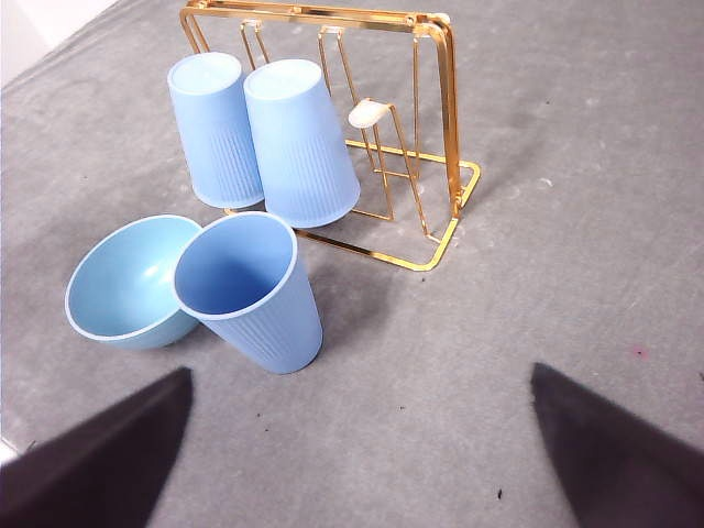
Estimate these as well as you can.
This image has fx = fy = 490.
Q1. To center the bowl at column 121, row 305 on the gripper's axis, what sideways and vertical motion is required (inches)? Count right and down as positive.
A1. -8.1, 4.6

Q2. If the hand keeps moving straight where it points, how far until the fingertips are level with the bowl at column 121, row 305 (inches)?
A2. 11.1

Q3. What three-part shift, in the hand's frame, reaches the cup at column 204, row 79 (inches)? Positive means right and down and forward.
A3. -4.7, -2.6, 11.6

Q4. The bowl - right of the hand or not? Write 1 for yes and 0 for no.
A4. 0

